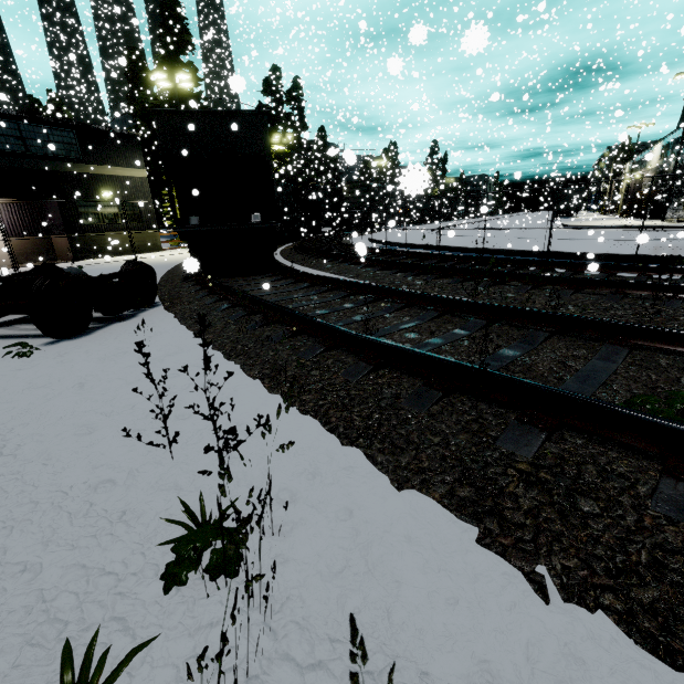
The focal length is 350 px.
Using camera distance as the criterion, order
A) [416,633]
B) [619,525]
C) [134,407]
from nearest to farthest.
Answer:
[416,633]
[619,525]
[134,407]

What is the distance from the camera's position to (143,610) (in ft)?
4.77

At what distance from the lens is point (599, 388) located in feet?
9.77

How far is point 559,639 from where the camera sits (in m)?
1.35

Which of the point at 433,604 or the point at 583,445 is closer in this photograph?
the point at 433,604

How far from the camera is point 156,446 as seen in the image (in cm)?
240

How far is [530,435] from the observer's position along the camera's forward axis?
2.31 meters

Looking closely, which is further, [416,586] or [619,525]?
[619,525]

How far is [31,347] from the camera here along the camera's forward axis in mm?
4766

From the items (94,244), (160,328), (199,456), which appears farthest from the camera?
(94,244)

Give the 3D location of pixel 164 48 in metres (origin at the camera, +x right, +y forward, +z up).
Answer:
(-15.17, 30.13, 25.03)

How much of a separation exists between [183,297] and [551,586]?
8.13m

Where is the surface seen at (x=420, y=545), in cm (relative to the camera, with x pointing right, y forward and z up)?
(39, 176, -102)

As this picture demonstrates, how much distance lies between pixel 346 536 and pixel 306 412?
1.30 m

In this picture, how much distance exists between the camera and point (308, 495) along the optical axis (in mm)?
2123

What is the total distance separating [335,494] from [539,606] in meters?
1.09

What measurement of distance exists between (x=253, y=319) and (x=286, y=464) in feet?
11.7

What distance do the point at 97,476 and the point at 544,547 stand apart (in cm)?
269

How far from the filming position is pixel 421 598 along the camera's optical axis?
1510mm

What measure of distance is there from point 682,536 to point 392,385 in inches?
77.2

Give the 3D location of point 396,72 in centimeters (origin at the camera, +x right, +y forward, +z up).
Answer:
(50, 332, 252)

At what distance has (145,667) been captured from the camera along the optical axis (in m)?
1.24

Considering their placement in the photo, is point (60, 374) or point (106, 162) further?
point (106, 162)
